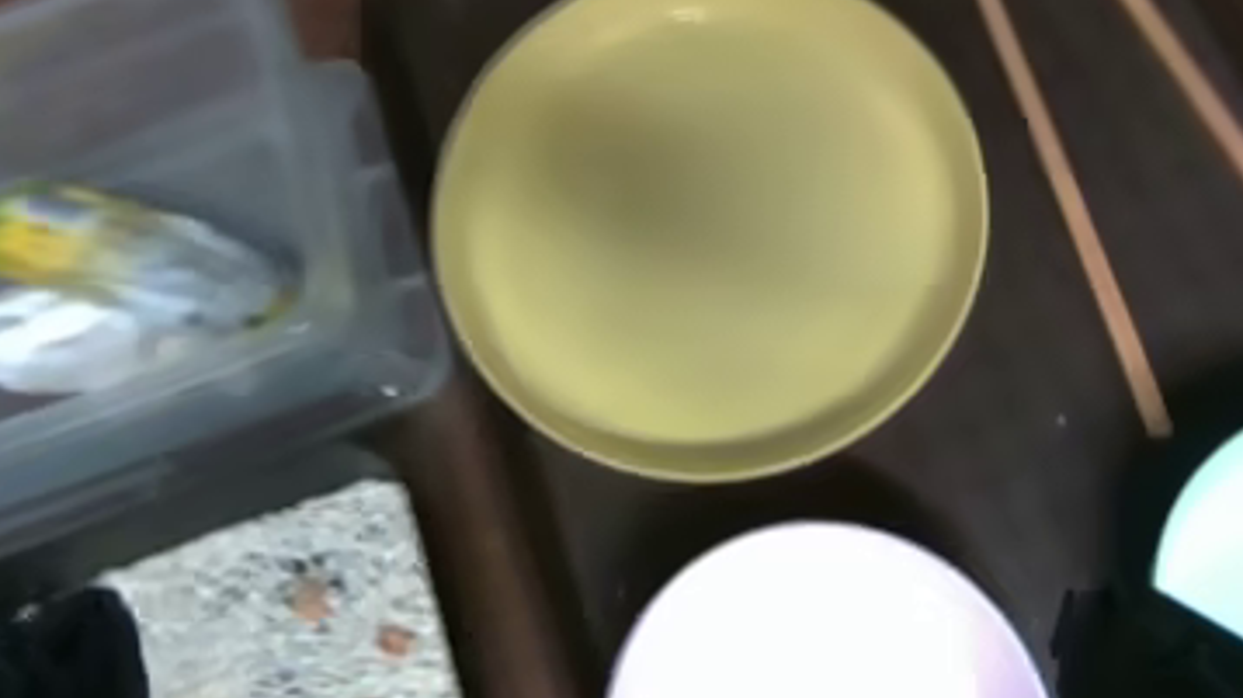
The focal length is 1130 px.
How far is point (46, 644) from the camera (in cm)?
8.1
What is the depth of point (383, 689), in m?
0.360
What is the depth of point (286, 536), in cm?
38.1
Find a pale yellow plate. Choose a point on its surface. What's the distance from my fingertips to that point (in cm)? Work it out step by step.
Where the fingertips would meet: at (580, 644), depth: about 9.5 cm
Pale yellow plate: at (710, 206), depth: about 39.4 cm
Ahead = object depth - fingertip depth = 39.4 - 9.5 = 29.9 cm
Right of the fingertips: about 4.2 cm
Down from the fingertips: about -4.7 cm
Distance = sqrt(ahead^2 + right^2 + down^2) = sqrt(29.9^2 + 4.2^2 + (-4.7)^2) = 30.6 cm
